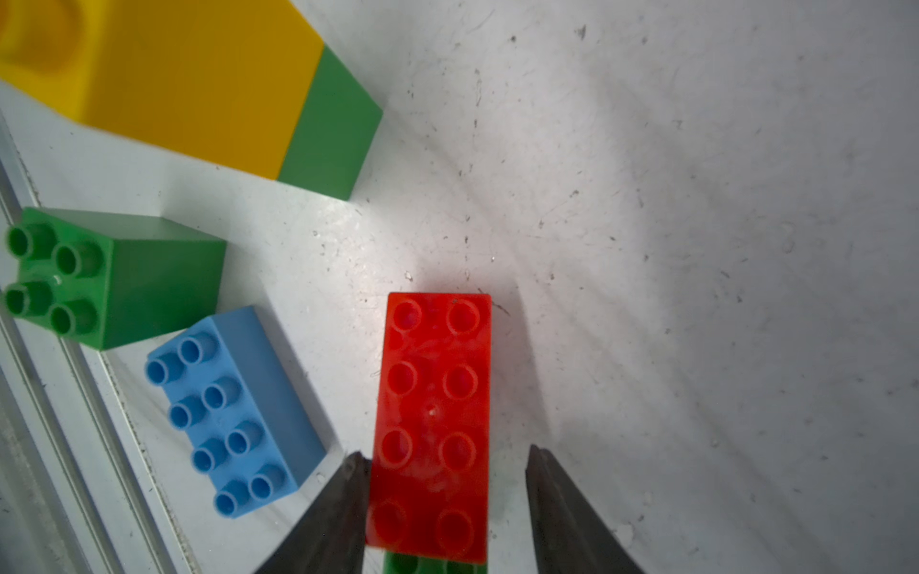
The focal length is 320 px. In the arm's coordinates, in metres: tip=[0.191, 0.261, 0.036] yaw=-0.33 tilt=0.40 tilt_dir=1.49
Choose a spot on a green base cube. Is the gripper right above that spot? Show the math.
Green base cube: pixel (119, 278)
Where the gripper would land: (449, 471)
Offset right in the picture ≈ -0.092 m
Offset up in the picture ≈ 0.053 m
Picture right, in the arm's axes = (cos(yaw), sin(yaw)) = (cos(-0.33), sin(-0.33)) = (0.946, -0.324)
Picture up, in the arm's axes = (-sin(yaw), cos(yaw)) = (0.324, 0.946)
Move = offset right · picture right + offset up · picture up = -0.092 · (0.946, -0.324) + 0.053 · (0.324, 0.946) = (-0.070, 0.080) m
Target = tip + move = (0.191, 0.261) + (-0.070, 0.080) = (0.121, 0.341) m
Length of the move = √((-0.070)² + 0.080²) = 0.106 m
Lined up (within 0.02 m)? 0.106 ≥ 0.02, so no
